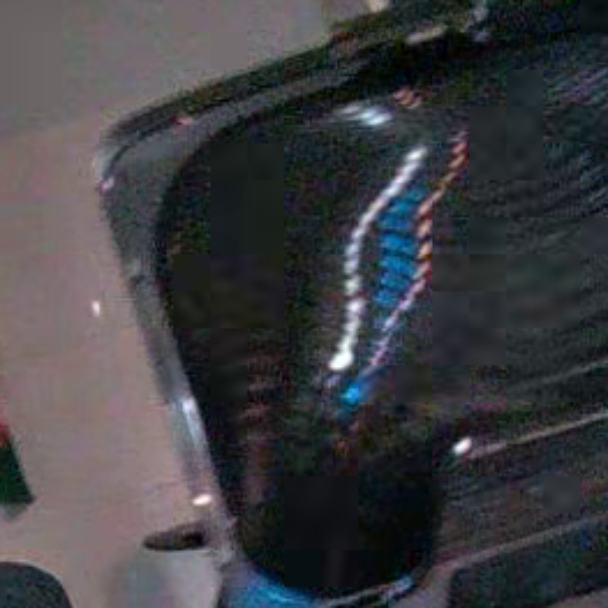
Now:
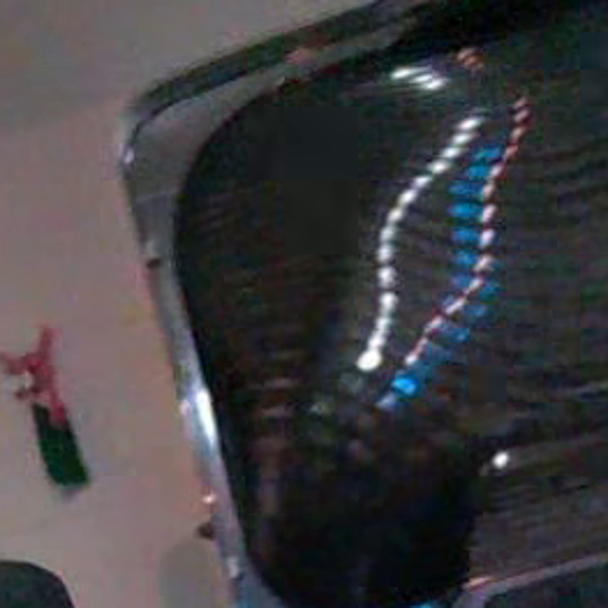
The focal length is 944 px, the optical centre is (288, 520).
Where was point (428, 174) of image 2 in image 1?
[384, 197]
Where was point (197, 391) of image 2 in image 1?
[183, 396]
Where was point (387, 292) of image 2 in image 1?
[354, 300]
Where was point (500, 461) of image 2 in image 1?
[458, 449]
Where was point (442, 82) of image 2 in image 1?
[389, 116]
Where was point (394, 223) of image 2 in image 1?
[357, 239]
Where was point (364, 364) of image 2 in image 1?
[336, 364]
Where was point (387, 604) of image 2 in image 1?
[363, 581]
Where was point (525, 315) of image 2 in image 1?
[473, 321]
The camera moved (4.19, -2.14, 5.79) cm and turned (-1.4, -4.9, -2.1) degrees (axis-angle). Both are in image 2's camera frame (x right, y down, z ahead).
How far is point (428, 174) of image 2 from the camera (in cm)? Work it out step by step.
In image 1: (384, 197)
Lens distortion: small
Corrected for the turn = (384, 197) rotated by (1.4, 4.9, 2.1) degrees = (480, 172)
Shift in x = 480 - 428 = 52 px
Pixels from centre = 480 - 288 = 192 px
Depth = (focal length × move right - pixels from centre × move ahead) / shift = (944 × 4.19 - 192 × 5.79) / 52 = (3955.36 - 1111.68) / 52 = 2843.68 / 52 = 54.7 cm
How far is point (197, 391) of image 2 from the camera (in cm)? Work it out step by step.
In image 1: (183, 396)
Lens distortion: small
Corrected for the turn = (183, 396) rotated by (1.4, 4.9, 2.1) degrees = (269, 371)
Shift in x = 269 - 197 = 72 px
Pixels from centre = 269 - 288 = -19 px
Depth = (focal length × move right - pixels from centre × move ahead) / shift = (944 × 4.19 - (-19) × 5.79) / 72 = (3955.36 - (-110.01)) / 72 = 4065.37 / 72 = 56.5 cm
